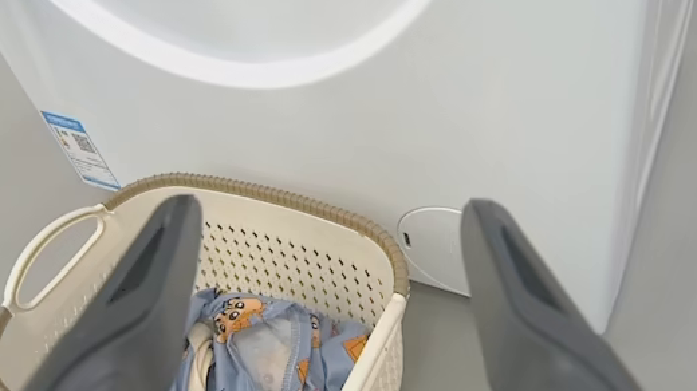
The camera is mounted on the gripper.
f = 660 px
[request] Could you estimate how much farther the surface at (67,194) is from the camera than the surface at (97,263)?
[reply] 23.2 cm
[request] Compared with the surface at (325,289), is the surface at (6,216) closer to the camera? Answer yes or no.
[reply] No
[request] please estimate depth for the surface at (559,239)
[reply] 45.2 cm
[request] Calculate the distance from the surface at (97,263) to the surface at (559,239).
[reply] 35.9 cm
